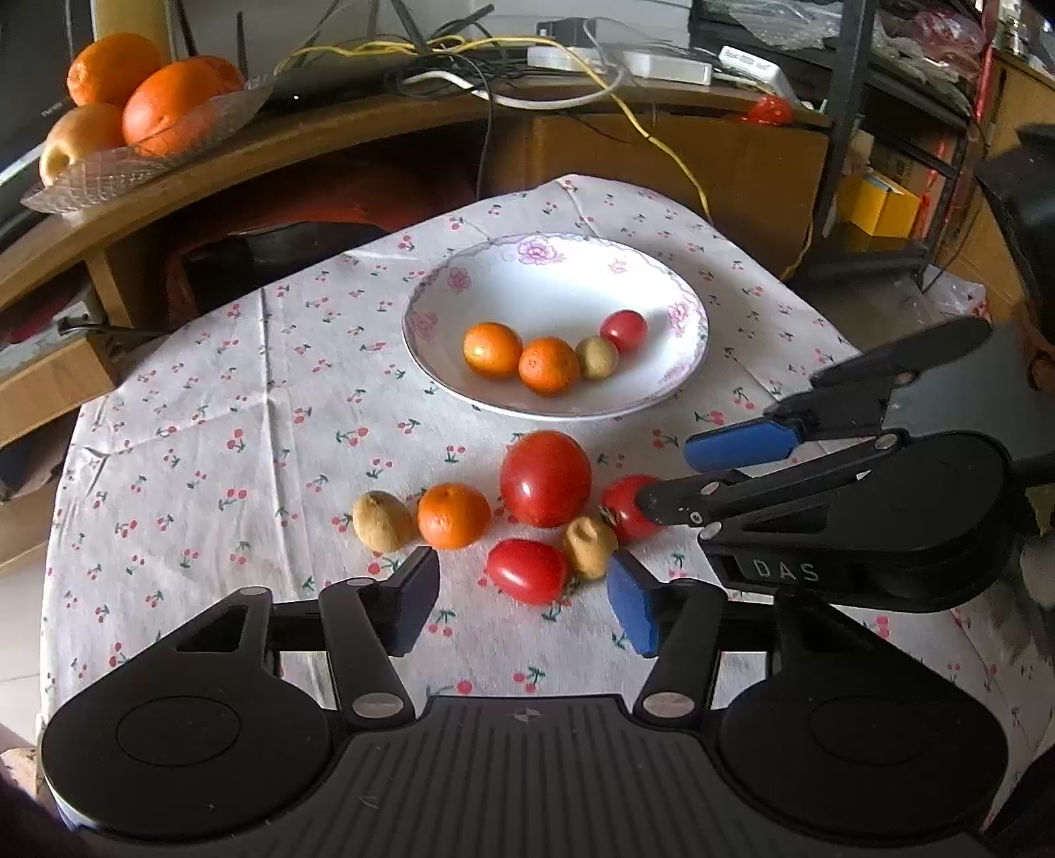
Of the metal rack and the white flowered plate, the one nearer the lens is the white flowered plate.
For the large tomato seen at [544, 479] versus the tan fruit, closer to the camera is the large tomato.
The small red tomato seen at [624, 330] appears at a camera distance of 28 cm.
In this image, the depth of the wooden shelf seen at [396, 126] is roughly 33 cm.
